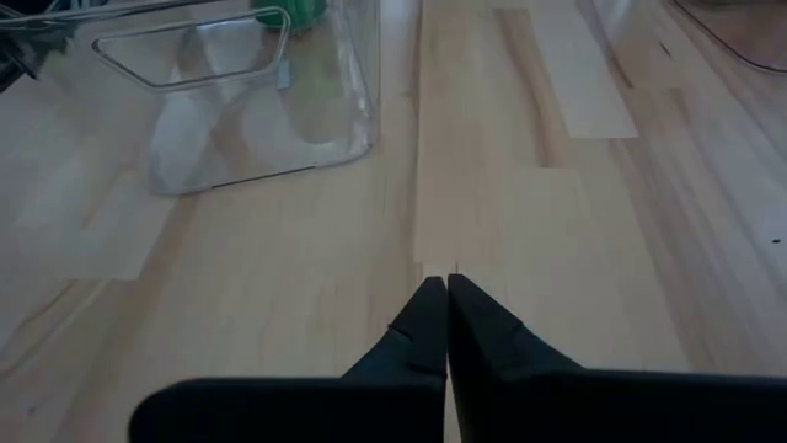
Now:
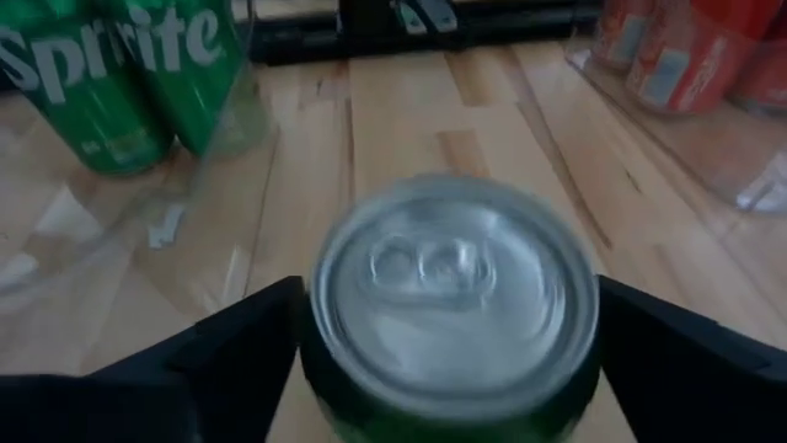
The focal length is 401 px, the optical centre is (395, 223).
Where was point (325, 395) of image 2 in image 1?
moved
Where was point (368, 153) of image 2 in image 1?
[434, 21]
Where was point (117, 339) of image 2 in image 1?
[237, 115]
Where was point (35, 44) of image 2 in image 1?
out of view
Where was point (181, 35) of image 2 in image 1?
out of view
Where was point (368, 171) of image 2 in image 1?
[433, 32]
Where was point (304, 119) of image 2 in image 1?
out of view
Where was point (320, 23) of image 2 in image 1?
out of view
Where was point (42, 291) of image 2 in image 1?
[182, 88]
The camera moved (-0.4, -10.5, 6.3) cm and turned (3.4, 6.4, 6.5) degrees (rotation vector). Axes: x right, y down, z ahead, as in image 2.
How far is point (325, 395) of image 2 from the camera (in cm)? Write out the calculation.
Same point in image 1: it moved, so can't triangulate
Estimated depth ≈ 8.2 cm
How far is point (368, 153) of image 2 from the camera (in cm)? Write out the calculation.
Same point in image 1: (434, 21)
Lens distortion: small
Without the rotation = (434, 21) rotated by (-3.4, -6.4, -6.5) degrees = (368, 50)
Shift in y = 50 − 153 = -103 px
Pixels from centre = 50 − 223 = -173 px
Depth = (focal length × move down − pixels from centre × move ahead) / shift = (401 × (-10.5) − (-173) × 6.3) / (-103) = (-4210.5 − (-1089.9)) / (-103) = -3120.6 / (-103) = 30.3 cm
